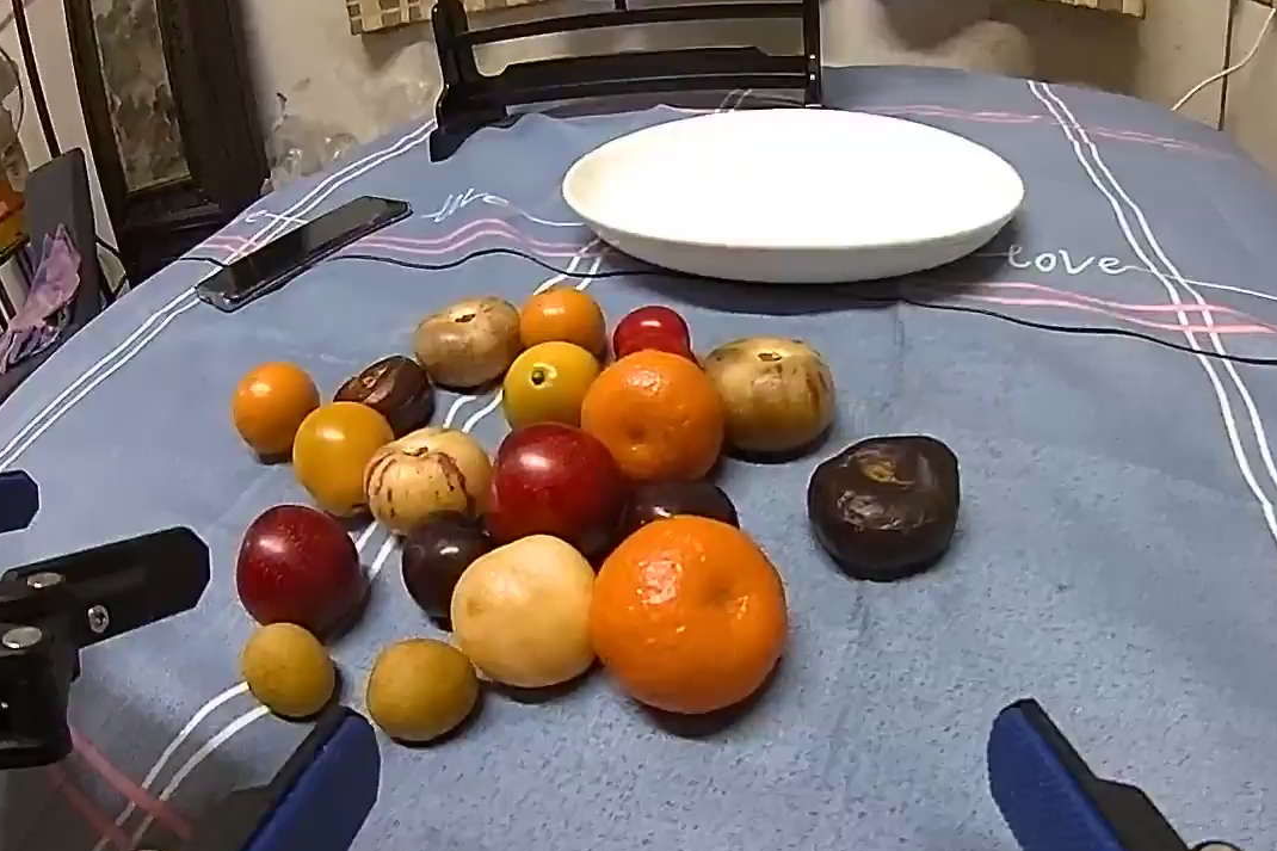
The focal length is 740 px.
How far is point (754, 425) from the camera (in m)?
0.231
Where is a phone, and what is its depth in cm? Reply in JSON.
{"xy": [281, 258], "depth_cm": 43.1}
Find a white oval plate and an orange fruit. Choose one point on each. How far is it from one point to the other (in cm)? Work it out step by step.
White oval plate: pixel (745, 192), depth ≈ 42.0 cm
Orange fruit: pixel (685, 603), depth ≈ 15.5 cm
Difference across the image ≈ 21.3 cm
Depth difference = 42.0 − 15.5 = 26.5 cm
Distance = √(difference across the image² + depth difference²) = √(21.3² + 26.5²) = 34.0 cm
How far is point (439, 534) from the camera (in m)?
0.198
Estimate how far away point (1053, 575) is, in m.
0.192
